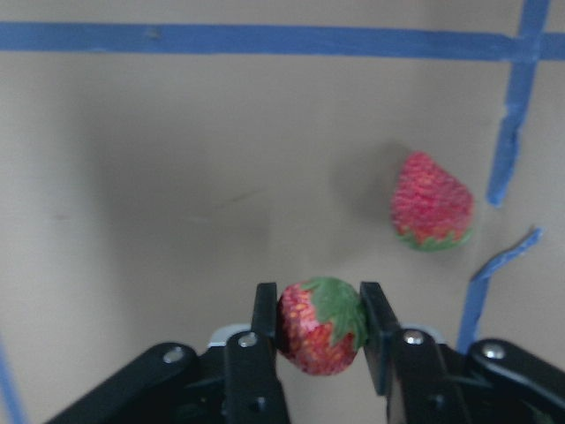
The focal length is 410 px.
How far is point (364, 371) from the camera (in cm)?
9.9
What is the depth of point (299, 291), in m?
0.137
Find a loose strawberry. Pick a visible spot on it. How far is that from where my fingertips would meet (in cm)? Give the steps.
Where the fingertips would meet: pixel (319, 310), depth ≈ 15.9 cm
Loose strawberry: pixel (431, 202), depth ≈ 15.2 cm
Ahead = object depth - fingertip depth = 15.2 - 15.9 = -0.7 cm
Right of the fingertips ≈ 4.0 cm
Down from the fingertips ≈ -4.2 cm
Distance = sqrt(ahead^2 + right^2 + down^2) = sqrt((-0.7)^2 + 4.0^2 + (-4.2)^2) = 5.8 cm
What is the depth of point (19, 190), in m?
0.171
